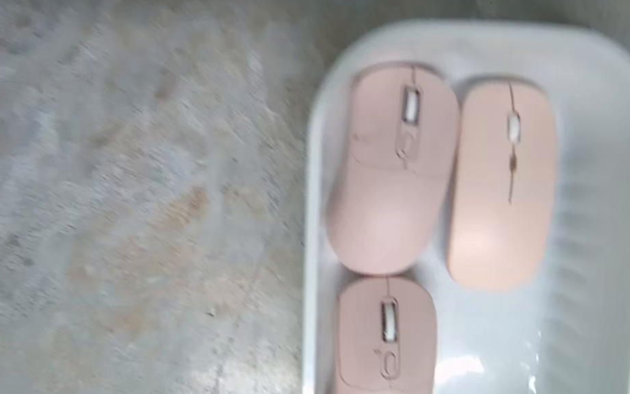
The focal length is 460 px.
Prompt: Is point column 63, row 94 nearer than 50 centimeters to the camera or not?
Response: yes

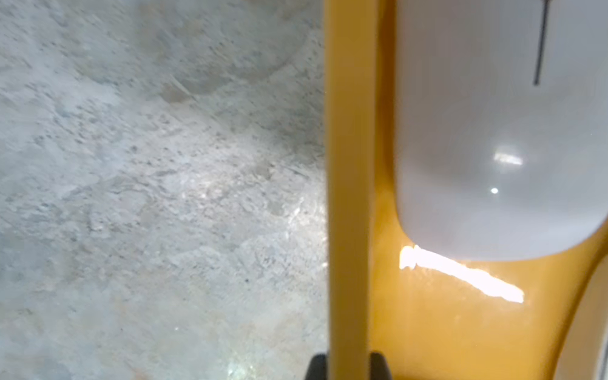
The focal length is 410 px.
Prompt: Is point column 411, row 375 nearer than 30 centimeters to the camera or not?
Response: yes

